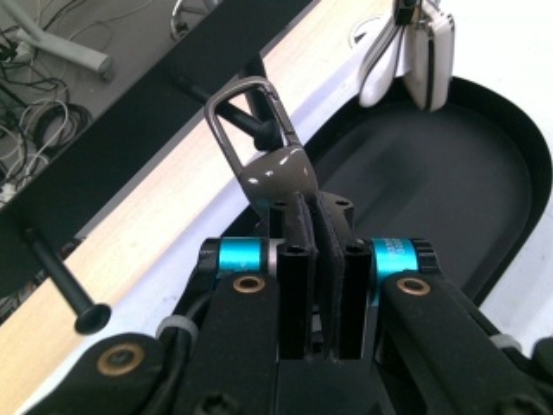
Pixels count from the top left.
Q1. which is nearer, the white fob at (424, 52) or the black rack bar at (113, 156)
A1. the black rack bar

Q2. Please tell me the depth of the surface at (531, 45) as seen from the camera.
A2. 31.0 cm

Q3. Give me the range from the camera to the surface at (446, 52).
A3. 20.5 cm

